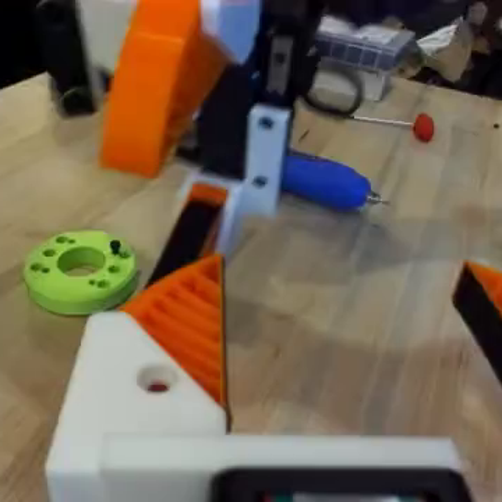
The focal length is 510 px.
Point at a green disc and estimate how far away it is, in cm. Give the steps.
Position in the image: (81, 272)
Edges: (27, 283), (135, 261)
Size in the image = √((135 - 27)² + (283 - 261)²) = 110 px
Real size ≈ 8.3 cm
Depth = focal length · real size / size in the image = 510 · 8.3 / 110 = 38.5 cm
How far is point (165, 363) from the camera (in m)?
0.137
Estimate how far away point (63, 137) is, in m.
0.624
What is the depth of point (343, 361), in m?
0.374
